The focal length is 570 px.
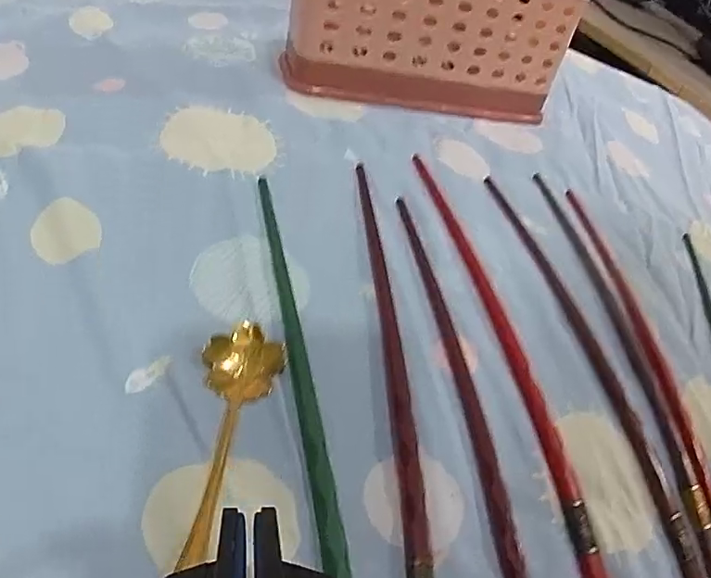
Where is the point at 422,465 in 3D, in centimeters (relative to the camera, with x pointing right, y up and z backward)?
(2.4, -5.9, -18.8)

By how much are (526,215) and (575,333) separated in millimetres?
82

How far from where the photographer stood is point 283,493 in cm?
16.8

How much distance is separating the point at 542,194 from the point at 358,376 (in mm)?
188

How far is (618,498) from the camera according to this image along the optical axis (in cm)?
19.9

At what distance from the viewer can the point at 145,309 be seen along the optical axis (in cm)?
20.3

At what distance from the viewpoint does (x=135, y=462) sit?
16.1 centimetres

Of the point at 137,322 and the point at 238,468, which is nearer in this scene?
the point at 238,468

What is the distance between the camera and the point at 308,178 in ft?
0.93

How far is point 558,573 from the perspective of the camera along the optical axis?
170 mm

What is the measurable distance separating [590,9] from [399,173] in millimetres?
598

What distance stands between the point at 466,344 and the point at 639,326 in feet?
0.36

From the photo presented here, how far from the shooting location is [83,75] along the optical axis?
31.0 centimetres

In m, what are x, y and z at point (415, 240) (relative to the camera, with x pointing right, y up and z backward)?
(0.028, 0.023, -0.267)

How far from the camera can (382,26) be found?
320mm

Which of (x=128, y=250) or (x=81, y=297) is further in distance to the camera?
(x=128, y=250)

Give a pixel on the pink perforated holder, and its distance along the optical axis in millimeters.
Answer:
(433, 16), 318 millimeters

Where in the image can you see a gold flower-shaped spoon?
(245, 363)

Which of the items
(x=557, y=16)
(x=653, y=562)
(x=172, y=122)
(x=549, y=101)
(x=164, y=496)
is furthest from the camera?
(x=549, y=101)
